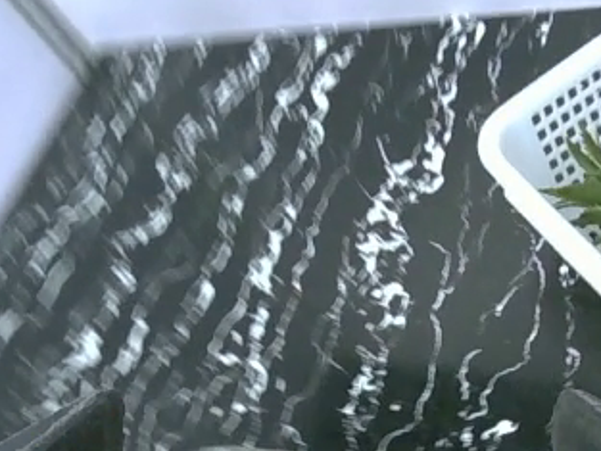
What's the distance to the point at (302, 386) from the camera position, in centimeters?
59.0 cm.
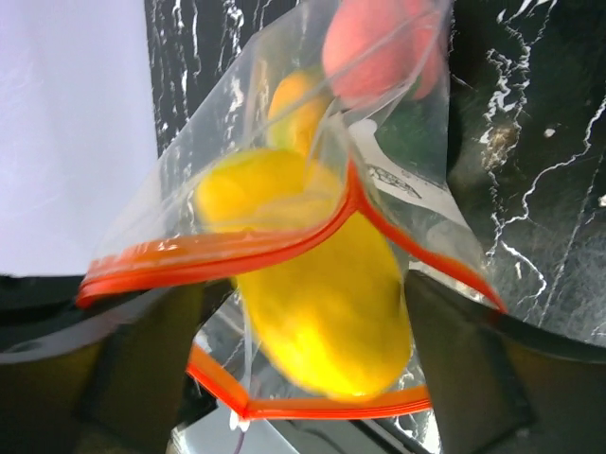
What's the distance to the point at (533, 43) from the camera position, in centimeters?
21.0 cm.
